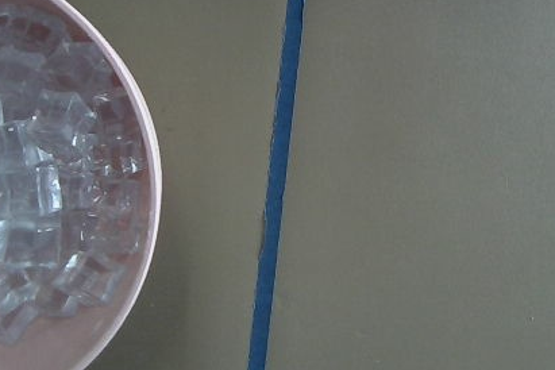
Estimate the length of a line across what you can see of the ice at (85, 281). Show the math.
Physical size: about 2.5 cm
Endpoints: (77, 297), (102, 254)
Size in the image = sqrt((102 - 77)^2 + (297 - 254)^2) = 50 px
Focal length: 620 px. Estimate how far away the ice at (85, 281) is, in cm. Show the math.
Depth = focal length * physical size / size in the image = 620 * 2.5 / 50 = 31.0 cm
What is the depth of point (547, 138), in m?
0.351
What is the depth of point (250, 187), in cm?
35.2
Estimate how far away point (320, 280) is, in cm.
35.5
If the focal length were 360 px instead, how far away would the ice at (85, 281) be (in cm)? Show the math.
Depth = focal length * physical size / size in the image = 360 * 2.5 / 50 = 18.0 cm
